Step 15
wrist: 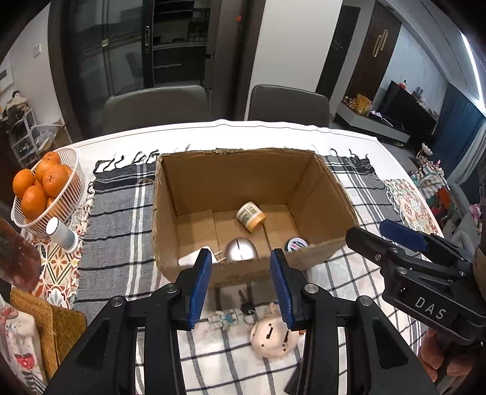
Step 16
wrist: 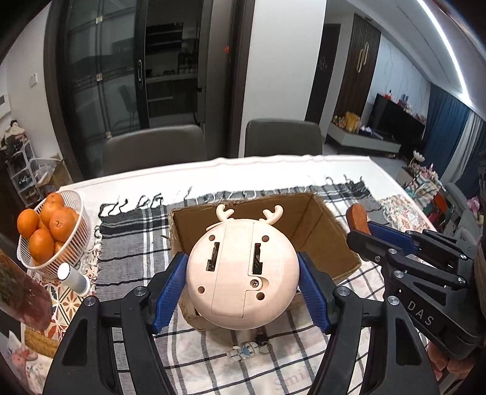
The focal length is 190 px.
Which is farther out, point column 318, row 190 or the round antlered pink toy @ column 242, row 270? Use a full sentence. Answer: When point column 318, row 190 and the round antlered pink toy @ column 242, row 270 are compared by camera distance, the farther is point column 318, row 190.
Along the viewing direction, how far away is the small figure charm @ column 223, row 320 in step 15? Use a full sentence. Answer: The small figure charm @ column 223, row 320 in step 15 is at a depth of 0.229m.
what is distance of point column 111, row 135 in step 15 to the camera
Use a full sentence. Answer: Seen from the camera, point column 111, row 135 in step 15 lies at a depth of 0.472m.
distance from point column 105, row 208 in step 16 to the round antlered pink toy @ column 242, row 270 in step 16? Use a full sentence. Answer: The Euclidean distance from point column 105, row 208 in step 16 to the round antlered pink toy @ column 242, row 270 in step 16 measures 0.489m.
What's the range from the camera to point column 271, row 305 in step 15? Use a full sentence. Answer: The distance between the lens and point column 271, row 305 in step 15 is 0.243m.
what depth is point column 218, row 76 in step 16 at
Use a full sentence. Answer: The distance from the camera to point column 218, row 76 in step 16 comes out to 1.222m.
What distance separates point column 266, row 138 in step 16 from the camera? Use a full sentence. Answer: Measured from the camera, point column 266, row 138 in step 16 is 0.677m away.
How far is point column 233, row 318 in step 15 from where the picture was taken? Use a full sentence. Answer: The distance from the camera to point column 233, row 318 in step 15 is 0.228m.
